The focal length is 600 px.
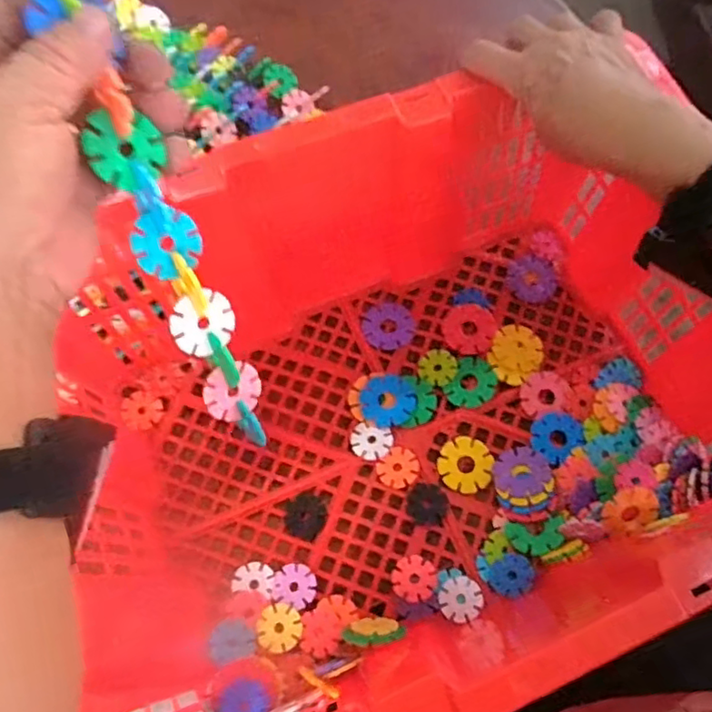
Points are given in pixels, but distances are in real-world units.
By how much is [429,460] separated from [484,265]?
184 mm

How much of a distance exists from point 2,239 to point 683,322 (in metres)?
0.414

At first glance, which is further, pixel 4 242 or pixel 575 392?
pixel 575 392

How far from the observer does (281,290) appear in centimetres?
51.6

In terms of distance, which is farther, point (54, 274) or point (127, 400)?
point (127, 400)

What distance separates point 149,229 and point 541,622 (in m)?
0.345

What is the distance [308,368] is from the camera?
0.495 metres

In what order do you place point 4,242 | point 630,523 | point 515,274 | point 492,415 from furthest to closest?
point 515,274, point 492,415, point 630,523, point 4,242

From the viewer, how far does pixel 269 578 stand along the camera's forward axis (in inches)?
16.87

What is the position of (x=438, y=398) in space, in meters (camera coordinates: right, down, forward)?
(0.067, 0.036, 0.476)

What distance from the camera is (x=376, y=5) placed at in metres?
0.677

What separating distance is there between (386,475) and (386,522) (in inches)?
1.40

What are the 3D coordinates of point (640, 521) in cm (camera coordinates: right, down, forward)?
(20.7, 12.1, 41.2)

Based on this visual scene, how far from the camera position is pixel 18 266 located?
0.223 metres

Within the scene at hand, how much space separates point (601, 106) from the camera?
1.131ft

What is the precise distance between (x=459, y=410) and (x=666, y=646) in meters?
0.271

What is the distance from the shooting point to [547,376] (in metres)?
0.478

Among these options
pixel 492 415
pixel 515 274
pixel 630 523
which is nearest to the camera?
pixel 630 523

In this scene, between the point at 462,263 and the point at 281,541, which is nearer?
the point at 281,541

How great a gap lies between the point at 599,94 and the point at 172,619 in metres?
0.444

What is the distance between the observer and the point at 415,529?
1.429 ft

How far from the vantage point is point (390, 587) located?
419mm

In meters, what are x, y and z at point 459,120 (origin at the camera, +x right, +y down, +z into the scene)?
(0.070, -0.154, 0.414)
